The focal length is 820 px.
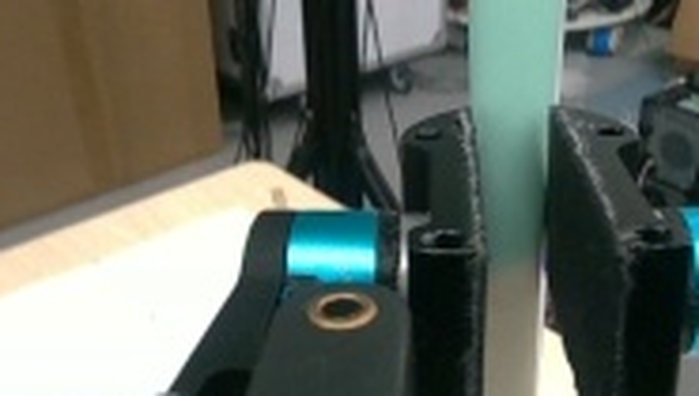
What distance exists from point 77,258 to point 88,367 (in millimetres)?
165

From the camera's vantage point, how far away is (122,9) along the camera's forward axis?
79.99 inches

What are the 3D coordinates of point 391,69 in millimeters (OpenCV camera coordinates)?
(141, -428, 2704)

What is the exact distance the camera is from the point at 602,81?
2.564 meters

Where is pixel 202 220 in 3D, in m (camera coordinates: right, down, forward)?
(-0.129, 0.019, 0.750)

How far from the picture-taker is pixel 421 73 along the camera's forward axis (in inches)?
108.37

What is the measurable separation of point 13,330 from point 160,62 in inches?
63.12

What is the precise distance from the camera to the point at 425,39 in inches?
105.96

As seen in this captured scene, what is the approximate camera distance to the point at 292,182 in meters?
0.830

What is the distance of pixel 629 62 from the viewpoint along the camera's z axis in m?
2.702

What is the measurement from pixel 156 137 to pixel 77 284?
159.6 cm

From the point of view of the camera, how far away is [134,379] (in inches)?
22.32

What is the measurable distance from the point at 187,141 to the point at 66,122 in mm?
341

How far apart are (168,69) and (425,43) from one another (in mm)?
912

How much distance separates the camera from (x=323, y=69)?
1.450 m

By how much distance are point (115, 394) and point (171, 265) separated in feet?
0.487

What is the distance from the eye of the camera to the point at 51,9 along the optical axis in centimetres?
192.5

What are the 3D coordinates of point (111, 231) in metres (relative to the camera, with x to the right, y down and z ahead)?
(-0.210, 0.029, 0.758)
